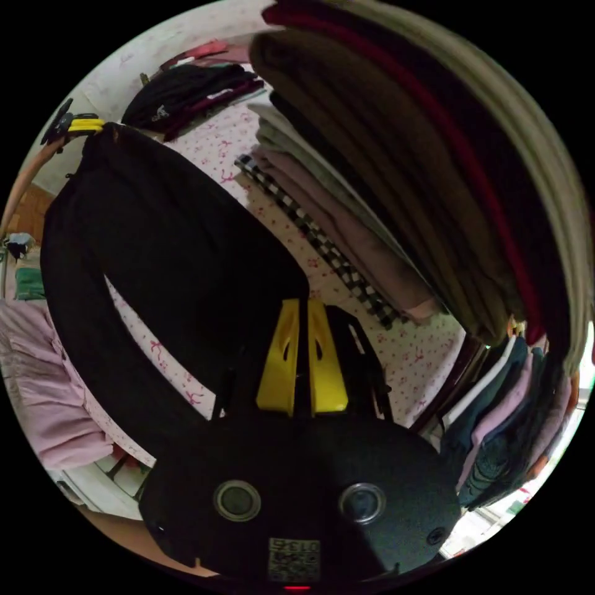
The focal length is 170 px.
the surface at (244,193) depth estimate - 0.233 metres
